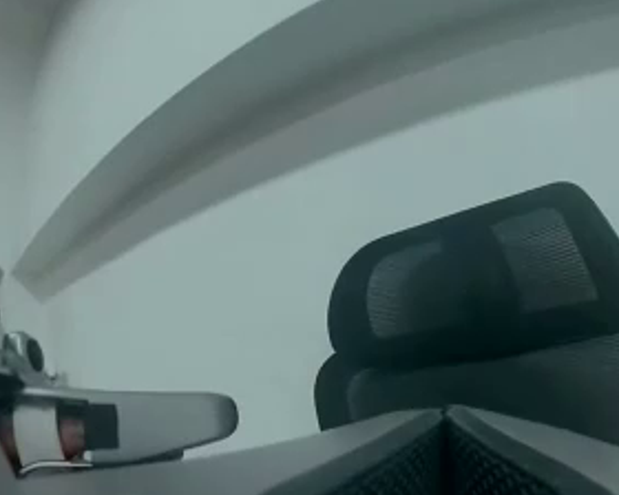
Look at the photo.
The distance from the camera to the spot at pixel (600, 275) is 23.6cm.
In the real scene, the spot at pixel (487, 158) and the spot at pixel (345, 80) are separated by 32.6cm, point to point.
Between the spot at pixel (345, 80) and the spot at pixel (372, 25), the one that comes first in depth is the spot at pixel (372, 25).
Between the spot at pixel (348, 127) and the spot at pixel (476, 332), the one that comes first in depth is the spot at pixel (476, 332).
From the lens, the spot at pixel (487, 158) is about 44.0cm away.
The photo places the spot at pixel (597, 74) at a depth of 33.9cm.
In the real scene, the spot at pixel (372, 25) and the spot at pixel (348, 127) are separated by 18.2cm, point to point.
